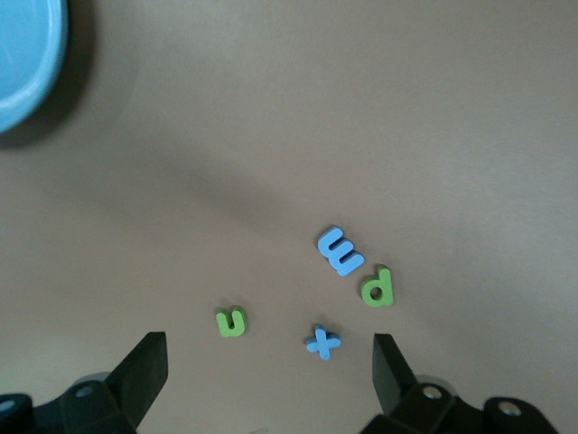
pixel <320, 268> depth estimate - 289 mm
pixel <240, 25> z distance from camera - 251 mm
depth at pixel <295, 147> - 268 mm
